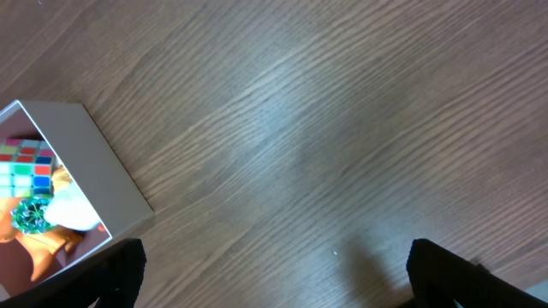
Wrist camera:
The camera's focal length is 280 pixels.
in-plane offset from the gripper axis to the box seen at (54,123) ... left by 26.5 cm and down by 3.5 cm
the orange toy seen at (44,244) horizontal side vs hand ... left
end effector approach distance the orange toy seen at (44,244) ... 21.1 cm
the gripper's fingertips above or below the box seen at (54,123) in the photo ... below
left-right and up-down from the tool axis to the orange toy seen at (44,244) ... left by 30.6 cm and down by 19.4 cm
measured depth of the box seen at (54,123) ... 33.3 cm
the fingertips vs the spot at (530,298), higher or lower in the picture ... higher
